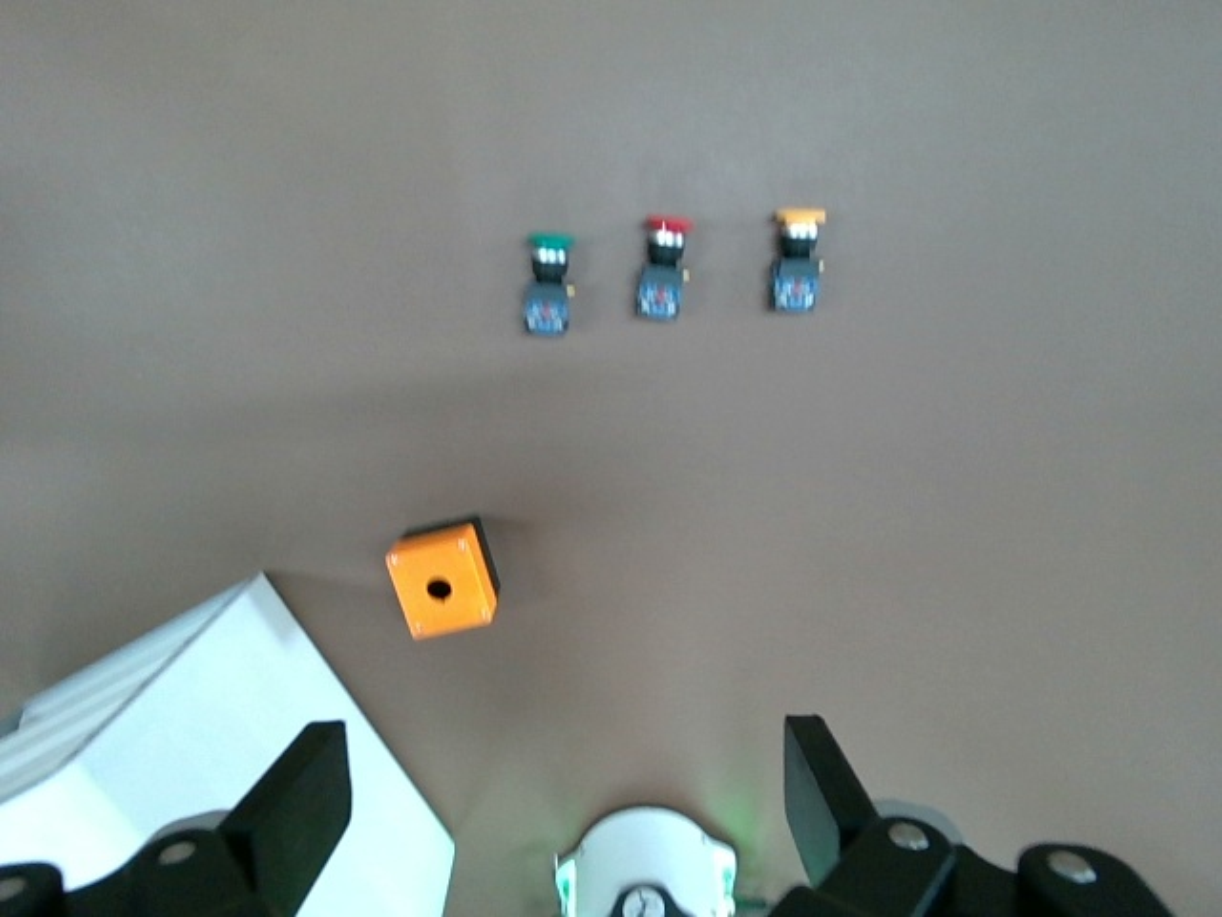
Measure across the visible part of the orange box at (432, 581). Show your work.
Real span: about 8.4 cm
Opposite edges: (395, 591), (494, 567)
Span in pixels = sqrt((494 - 395)^2 + (591 - 567)^2) = 102 px
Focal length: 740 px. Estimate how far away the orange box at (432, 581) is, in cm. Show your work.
Distance = focal length * real span / span in pixels = 740 * 8.4 / 102 = 60.9 cm
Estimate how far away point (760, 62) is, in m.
0.570
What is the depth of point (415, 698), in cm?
72.3
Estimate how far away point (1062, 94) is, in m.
0.578
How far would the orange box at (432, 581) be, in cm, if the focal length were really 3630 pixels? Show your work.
Distance = focal length * real span / span in pixels = 3630 * 8.4 / 102 = 298.9 cm
